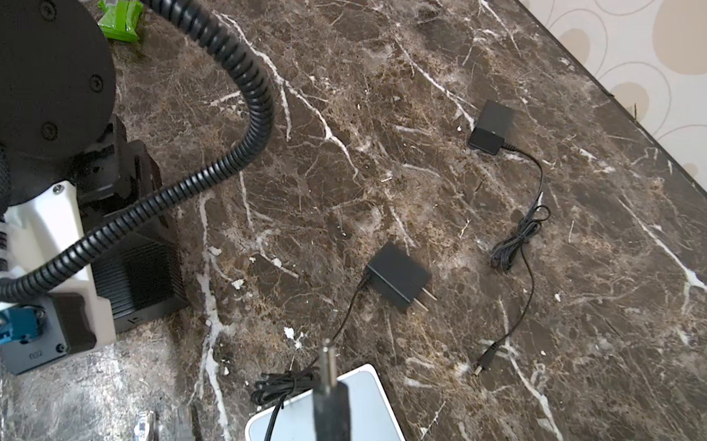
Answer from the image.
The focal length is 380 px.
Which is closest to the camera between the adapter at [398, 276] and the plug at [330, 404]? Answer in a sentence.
Of the adapter at [398, 276] and the plug at [330, 404], the lower depth value goes to the plug.

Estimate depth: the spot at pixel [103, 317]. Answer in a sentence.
The spot at pixel [103, 317] is at a depth of 20.1 centimeters.

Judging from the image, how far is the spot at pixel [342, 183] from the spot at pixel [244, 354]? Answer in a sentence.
The straight-line distance between the spot at pixel [342, 183] and the spot at pixel [244, 354] is 18.8 centimeters.

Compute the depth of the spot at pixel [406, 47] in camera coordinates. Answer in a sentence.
Looking through the camera, the spot at pixel [406, 47] is about 52.8 centimeters away.

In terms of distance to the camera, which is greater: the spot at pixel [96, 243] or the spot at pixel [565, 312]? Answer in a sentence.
In this photo, of the spot at pixel [96, 243] and the spot at pixel [565, 312], the more distant one is the spot at pixel [565, 312].

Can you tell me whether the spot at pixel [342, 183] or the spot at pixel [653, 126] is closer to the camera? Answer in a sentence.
Between the spot at pixel [342, 183] and the spot at pixel [653, 126], the lens is nearest to the spot at pixel [342, 183].

